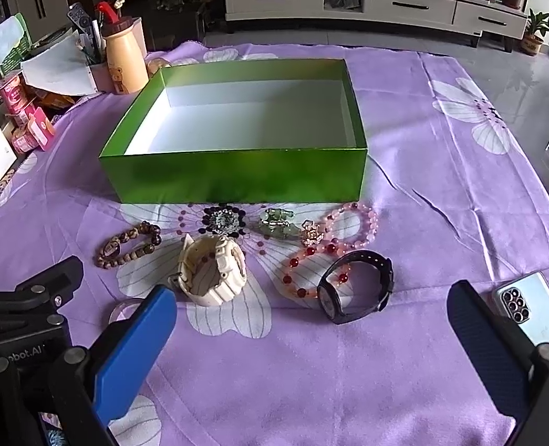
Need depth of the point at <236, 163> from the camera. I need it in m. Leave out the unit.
0.30
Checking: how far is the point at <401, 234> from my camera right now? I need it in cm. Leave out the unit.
31
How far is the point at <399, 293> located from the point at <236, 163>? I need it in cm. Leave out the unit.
19
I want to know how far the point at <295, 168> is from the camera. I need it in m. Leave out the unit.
0.30
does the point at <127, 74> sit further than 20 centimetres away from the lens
yes
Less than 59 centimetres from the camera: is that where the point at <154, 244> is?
yes
